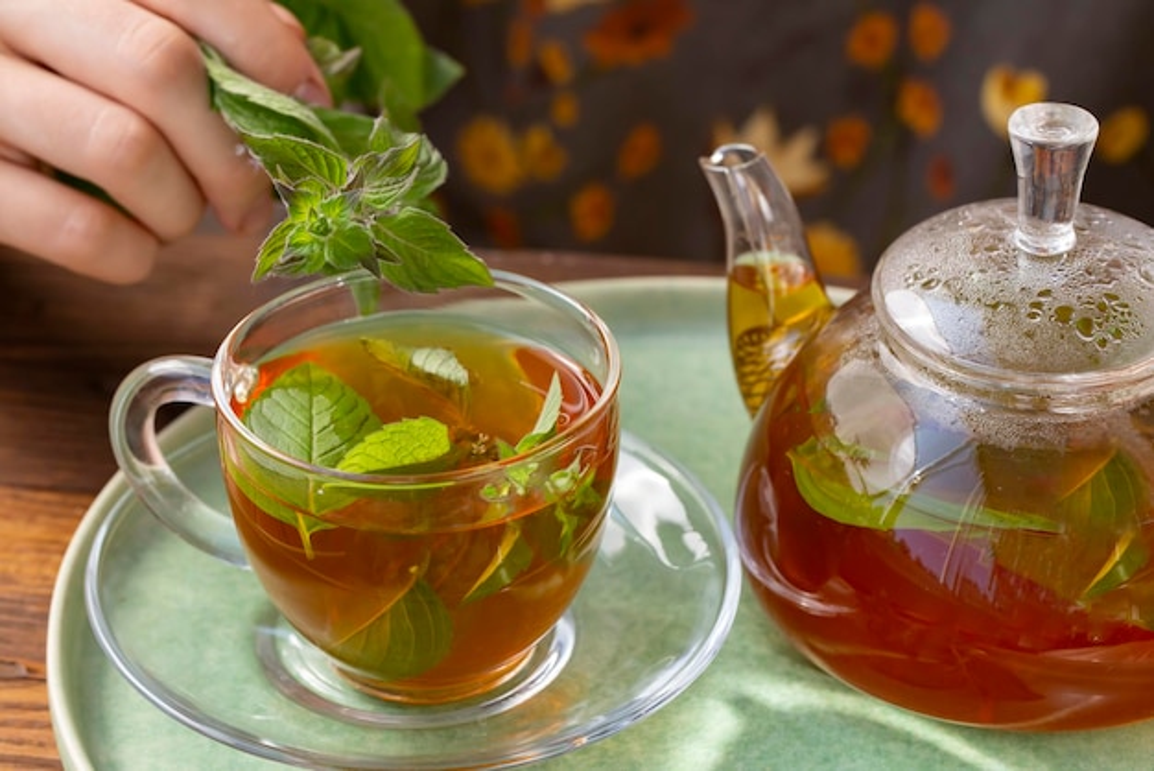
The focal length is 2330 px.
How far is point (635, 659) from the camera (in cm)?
52.8
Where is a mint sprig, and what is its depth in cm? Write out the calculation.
Pixel: (345, 189)
Edges: (205, 63), (485, 284)
Span in the image = sqrt((485 - 205)^2 + (284 - 63)^2) = 357 px
Physical span: about 7.5 cm
Distance = focal length * physical span / span in the image = 2330 * 7.5 / 357 = 48.9 cm
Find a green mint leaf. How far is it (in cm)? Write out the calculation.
Pixel: (889, 506)
Edges: (793, 476), (1057, 532)
Span in the image = sqrt((1057 - 793)^2 + (532 - 476)^2) = 270 px
Physical span: about 5.8 cm
Distance = focal length * physical span / span in the image = 2330 * 5.8 / 270 = 50.1 cm
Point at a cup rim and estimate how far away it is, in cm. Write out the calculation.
Pixel: (423, 476)
Edges: (212, 391), (618, 377)
Span in the image = sqrt((618 - 212)^2 + (391 - 377)^2) = 406 px
Physical span: about 8.7 cm
Distance = focal length * physical span / span in the image = 2330 * 8.7 / 406 = 49.9 cm
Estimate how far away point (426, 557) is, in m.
0.477
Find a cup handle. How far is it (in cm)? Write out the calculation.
Pixel: (153, 460)
Edges: (142, 364), (201, 550)
Span in the image = sqrt((201 - 142)^2 + (550 - 364)^2) = 195 px
Physical span: about 4.5 cm
Distance = focal length * physical span / span in the image = 2330 * 4.5 / 195 = 53.8 cm
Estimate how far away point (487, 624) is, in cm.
49.5
